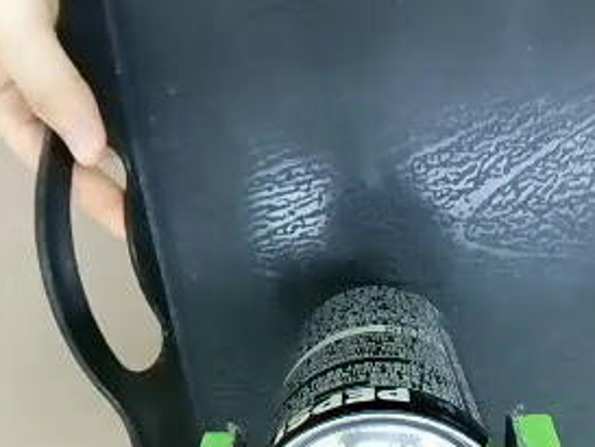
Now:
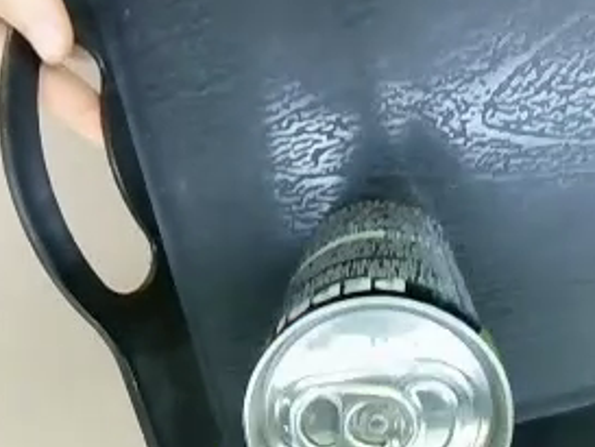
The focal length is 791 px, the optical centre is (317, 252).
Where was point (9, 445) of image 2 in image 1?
[0, 435]
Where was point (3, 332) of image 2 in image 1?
[0, 325]
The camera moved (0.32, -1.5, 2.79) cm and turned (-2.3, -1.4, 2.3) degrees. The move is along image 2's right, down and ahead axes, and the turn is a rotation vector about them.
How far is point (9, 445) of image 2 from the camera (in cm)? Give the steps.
Same point in image 1: (0, 435)
Lens distortion: too large to triangulate
Depth by eye ~ 50.0 cm
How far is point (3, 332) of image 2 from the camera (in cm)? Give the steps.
Same point in image 1: (0, 325)
Lens distortion: too large to triangulate
Depth by eye ~ 48.2 cm
